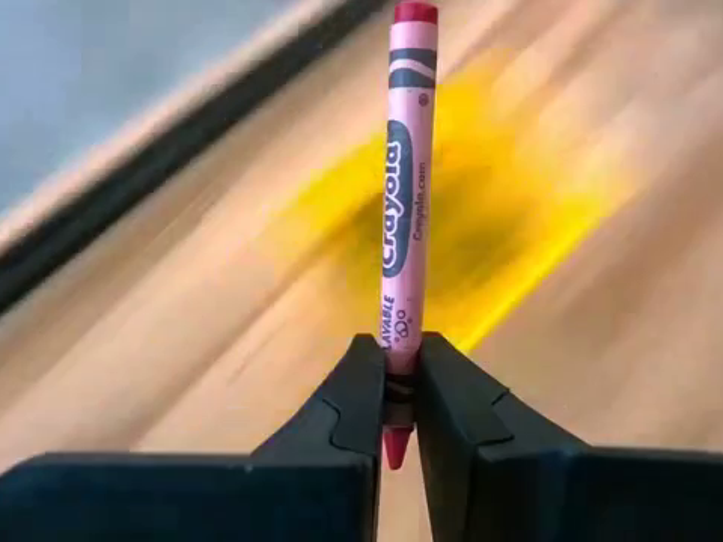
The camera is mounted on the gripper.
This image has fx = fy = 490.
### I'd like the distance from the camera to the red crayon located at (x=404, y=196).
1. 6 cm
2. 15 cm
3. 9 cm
3. 9 cm

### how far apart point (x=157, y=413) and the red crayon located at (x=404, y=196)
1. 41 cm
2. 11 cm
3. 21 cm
3. 21 cm

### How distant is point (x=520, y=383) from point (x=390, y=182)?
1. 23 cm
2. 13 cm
1. 23 cm

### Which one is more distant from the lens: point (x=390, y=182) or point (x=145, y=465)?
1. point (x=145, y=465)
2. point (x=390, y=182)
2. point (x=390, y=182)

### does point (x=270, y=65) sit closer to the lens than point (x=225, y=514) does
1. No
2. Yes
1. No

